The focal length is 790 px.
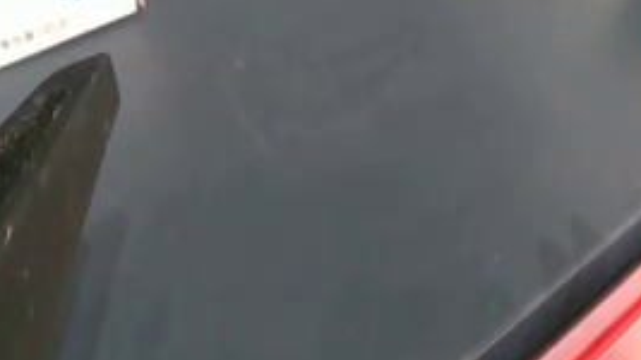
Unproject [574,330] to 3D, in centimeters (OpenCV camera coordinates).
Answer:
(6.0, 3.5, 18.5)

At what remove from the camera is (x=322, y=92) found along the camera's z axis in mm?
230

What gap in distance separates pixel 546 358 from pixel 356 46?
110 millimetres

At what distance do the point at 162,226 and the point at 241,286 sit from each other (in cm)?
2.7

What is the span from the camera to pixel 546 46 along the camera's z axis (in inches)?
9.50

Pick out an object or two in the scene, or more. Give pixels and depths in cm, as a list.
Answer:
- dark shelf board [361,217]: 20.1 cm

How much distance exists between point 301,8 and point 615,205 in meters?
0.116

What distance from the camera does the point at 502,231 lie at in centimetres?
19.8

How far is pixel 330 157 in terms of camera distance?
21.4 cm

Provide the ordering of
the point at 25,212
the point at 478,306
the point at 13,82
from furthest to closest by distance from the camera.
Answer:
the point at 13,82 > the point at 478,306 > the point at 25,212

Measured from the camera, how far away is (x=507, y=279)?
190 mm

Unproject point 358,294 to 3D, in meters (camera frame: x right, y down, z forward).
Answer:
(0.009, 0.027, 0.188)

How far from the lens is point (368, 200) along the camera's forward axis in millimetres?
205

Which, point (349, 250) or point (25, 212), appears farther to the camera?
point (349, 250)

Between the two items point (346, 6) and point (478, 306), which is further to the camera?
point (346, 6)

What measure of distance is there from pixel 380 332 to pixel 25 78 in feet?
0.429

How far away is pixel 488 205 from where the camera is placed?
7.99 inches

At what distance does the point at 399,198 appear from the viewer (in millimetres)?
205
